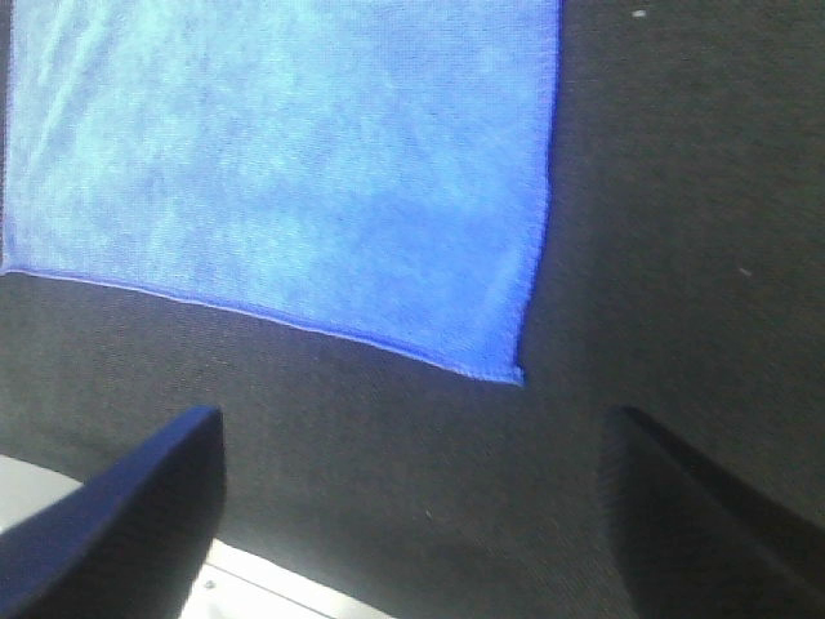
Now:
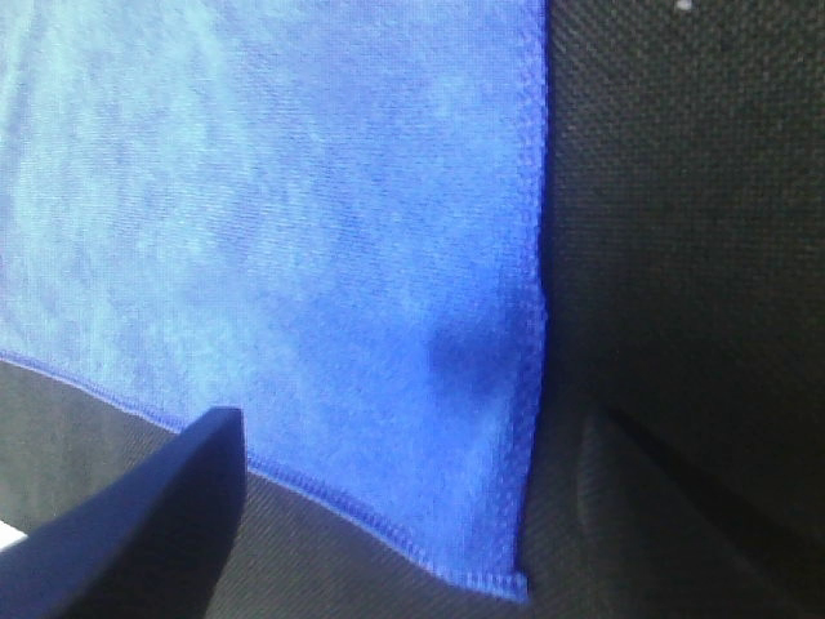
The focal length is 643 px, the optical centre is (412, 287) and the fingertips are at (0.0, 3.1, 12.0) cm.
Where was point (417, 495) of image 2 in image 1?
[445, 327]
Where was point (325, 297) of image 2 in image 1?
[390, 191]
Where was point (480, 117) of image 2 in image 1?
[512, 73]
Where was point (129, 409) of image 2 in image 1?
[186, 299]
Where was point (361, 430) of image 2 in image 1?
[405, 288]
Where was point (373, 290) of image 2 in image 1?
[429, 185]
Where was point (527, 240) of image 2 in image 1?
[539, 149]
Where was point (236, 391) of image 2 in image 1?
[297, 273]
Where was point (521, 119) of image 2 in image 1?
[540, 74]
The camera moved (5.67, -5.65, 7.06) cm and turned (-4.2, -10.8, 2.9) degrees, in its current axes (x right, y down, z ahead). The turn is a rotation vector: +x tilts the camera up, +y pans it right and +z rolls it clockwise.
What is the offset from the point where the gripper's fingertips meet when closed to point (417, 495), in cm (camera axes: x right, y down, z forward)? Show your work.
Match in image 1: (445, 327)
Lens distortion: small
Corrected for the turn = (445, 327) rotated by (4.2, 10.8, -2.9) degrees = (570, 275)
Disparity in y = 275 - 495 = -220 px
Pixels from centre = 275 - 287 = -12 px
Depth = (focal length × move down - pixels from centre × move ahead) / disparity = (643 × (-5.65) - (-12) × 7.06) / (-220) = (-3632.95 - (-84.72)) / (-220) = -3548.23 / (-220) = 16.1 cm
Right of the camera = (x - centre x) × depth / focal length = (417 - 412) × 16.1 / 643 = 0.1 cm
Down from the camera = (y - centre y) × depth / focal length = (495 - 287) × 16.1 / 643 = 5.2 cm
From the fingertips = (right, down, depth) - fingertips = (0.1, 5.2, 16.1) - (0.0, 3.1, 12.0) = (0.1, 2.1, 4.1) cm
Between the fingers? no
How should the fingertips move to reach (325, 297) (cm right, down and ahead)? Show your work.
Match in image 1: (390, 191)
Lens distortion: small
Corrected for the turn = (390, 191) rotated by (4.2, 10.8, -2.9) degrees = (506, 139)
Disparity in x = 506 - 325 = 181 px
Pixels from centre = 506 - 412 = 94 px
Depth = (focal length × move right - pixels from centre × move ahead) / disparity = (643 × 5.67 - 94 × 7.06) / 181 = (3645.81 - 663.64) / 181 = 2982.17 / 181 = 16.5 cm
Right of the camera = (x - centre x) × depth / focal length = (325 - 412) × 16.5 / 643 = -2.2 cm
Down from the camera = (y - centre y) × depth / focal length = (297 - 287) × 16.5 / 643 = 0.3 cm
From the fingertips = (right, down, depth) - fingertips = (-2.2, 0.3, 16.5) - (0.0, 3.1, 12.0) = (-2.2, -2.8, 4.5) cm
Between the fingers? no
